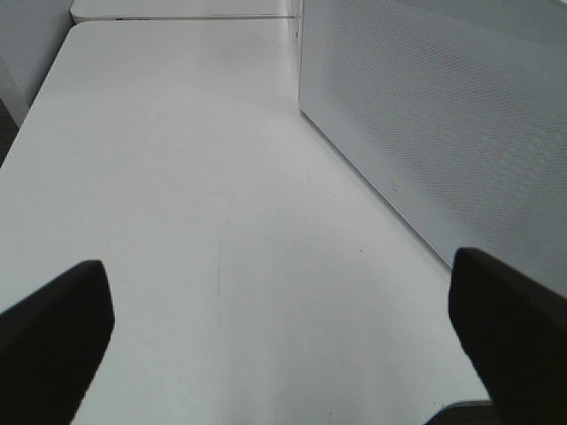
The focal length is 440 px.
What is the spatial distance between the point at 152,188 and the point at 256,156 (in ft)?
0.390

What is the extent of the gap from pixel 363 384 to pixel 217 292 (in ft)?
0.466

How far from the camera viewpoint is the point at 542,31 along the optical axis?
243 millimetres

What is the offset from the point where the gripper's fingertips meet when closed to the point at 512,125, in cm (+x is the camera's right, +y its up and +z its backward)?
(14.8, 7.5, -16.3)

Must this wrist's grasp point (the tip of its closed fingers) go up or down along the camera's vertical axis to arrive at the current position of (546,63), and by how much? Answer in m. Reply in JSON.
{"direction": "up", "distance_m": 0.105}

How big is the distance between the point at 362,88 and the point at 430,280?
0.186m

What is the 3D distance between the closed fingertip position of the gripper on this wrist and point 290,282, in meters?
0.277

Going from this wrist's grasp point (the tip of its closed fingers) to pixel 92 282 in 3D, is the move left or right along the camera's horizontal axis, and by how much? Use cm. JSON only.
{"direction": "left", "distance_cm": 4.7}

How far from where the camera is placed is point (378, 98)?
1.295 ft

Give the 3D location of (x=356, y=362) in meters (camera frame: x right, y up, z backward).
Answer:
(0.059, -0.134, -0.348)

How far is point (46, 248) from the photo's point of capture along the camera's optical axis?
417 millimetres

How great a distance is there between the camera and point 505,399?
100 mm

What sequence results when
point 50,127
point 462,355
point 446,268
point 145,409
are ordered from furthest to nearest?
point 50,127 → point 446,268 → point 462,355 → point 145,409

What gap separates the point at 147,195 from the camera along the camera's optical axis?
0.460 metres

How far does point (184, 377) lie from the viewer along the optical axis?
33.9 centimetres

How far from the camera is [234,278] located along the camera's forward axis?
1.300 ft

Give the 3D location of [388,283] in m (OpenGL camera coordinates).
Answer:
(0.096, -0.081, -0.393)

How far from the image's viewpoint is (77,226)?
1.426ft

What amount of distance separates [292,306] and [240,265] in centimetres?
6.3

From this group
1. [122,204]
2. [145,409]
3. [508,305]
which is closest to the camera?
[508,305]

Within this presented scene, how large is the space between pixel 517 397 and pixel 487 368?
0.038 feet

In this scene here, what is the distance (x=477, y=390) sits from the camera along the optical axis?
0.336 m

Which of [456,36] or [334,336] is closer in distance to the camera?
[456,36]

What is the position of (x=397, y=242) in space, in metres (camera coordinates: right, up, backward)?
(0.111, -0.047, -0.422)

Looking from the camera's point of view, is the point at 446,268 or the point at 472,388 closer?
the point at 472,388

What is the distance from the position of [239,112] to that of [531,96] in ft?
1.155
